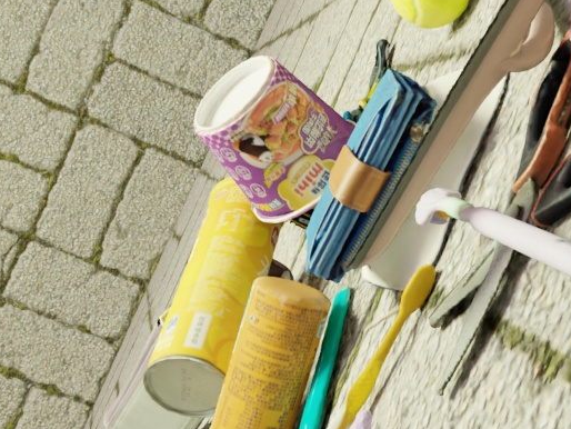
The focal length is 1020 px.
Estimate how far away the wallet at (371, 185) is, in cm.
66.3
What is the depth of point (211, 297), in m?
0.80
